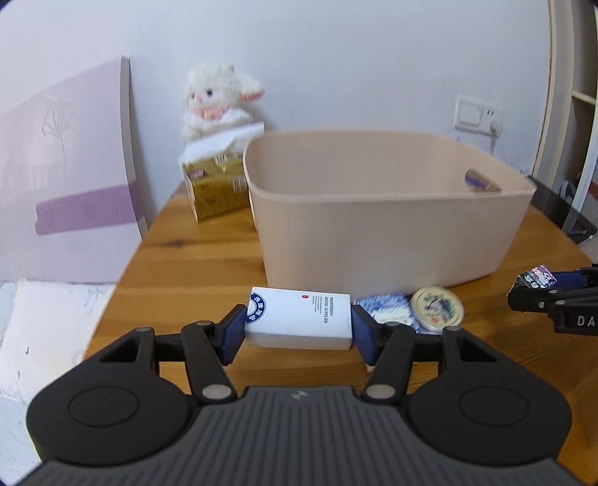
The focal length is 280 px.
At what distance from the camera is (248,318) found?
0.459 feet

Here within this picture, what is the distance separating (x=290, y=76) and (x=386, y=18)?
0.27 metres

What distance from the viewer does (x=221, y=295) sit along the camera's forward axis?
269 mm

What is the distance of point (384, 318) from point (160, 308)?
213 millimetres

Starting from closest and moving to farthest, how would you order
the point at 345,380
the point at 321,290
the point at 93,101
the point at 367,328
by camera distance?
the point at 367,328, the point at 345,380, the point at 321,290, the point at 93,101

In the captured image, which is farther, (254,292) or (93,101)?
(93,101)

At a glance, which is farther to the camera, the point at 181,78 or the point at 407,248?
the point at 181,78

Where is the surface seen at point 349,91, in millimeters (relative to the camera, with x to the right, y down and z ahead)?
(107, -337, 546)

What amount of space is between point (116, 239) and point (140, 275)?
0.37 metres

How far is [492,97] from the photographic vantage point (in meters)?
0.55

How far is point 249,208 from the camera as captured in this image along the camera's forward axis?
0.41m

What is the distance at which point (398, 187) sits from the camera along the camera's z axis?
0.39 metres

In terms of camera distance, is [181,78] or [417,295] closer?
[417,295]

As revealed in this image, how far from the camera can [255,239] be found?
34.8 cm

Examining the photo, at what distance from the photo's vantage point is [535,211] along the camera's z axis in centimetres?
42.5

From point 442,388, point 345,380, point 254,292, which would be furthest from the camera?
point 345,380

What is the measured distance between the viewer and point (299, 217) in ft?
0.58

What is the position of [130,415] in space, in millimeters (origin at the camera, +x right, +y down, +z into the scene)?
(-38, 38, 45)

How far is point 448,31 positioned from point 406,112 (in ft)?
0.84

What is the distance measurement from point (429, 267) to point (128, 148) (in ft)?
1.98

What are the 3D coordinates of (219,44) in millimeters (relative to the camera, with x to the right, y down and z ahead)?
(-170, -418, 457)

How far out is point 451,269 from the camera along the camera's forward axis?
0.23 m

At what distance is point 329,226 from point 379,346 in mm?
99
